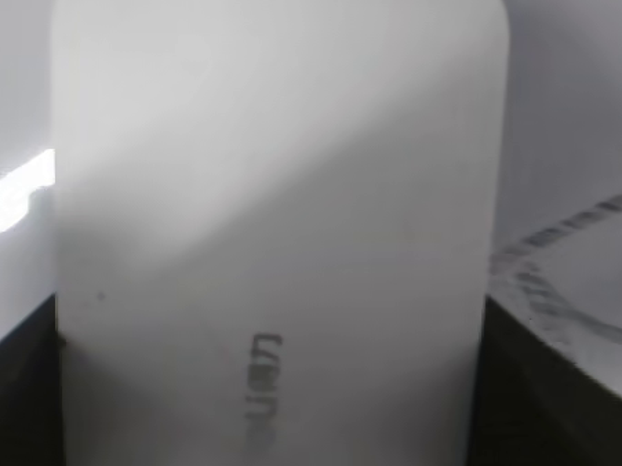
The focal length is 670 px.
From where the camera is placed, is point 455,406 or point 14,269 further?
point 14,269

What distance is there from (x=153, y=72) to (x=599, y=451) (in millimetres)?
67

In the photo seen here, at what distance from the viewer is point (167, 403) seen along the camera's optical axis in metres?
0.10

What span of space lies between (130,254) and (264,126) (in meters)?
0.03

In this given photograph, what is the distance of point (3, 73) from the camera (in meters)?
0.14

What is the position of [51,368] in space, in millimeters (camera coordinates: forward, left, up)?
(94, 36, -19)

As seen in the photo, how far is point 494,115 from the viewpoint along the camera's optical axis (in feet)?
0.30

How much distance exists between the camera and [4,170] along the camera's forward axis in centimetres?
14.8

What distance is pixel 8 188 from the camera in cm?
14.9

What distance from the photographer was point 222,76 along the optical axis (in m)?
0.09

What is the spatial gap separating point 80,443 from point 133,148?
4.4 centimetres

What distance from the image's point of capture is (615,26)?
0.14 meters

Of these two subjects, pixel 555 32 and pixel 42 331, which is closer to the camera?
pixel 42 331

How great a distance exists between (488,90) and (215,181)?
0.124 ft

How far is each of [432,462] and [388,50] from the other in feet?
0.19

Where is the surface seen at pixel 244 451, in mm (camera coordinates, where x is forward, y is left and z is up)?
(98, 9, -31)

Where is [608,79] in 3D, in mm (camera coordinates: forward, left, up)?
(143, -61, 32)

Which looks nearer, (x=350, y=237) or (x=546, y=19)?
(x=350, y=237)

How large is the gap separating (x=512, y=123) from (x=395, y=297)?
2.64 inches

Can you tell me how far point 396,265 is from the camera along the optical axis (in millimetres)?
93

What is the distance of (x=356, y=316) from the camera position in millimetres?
94
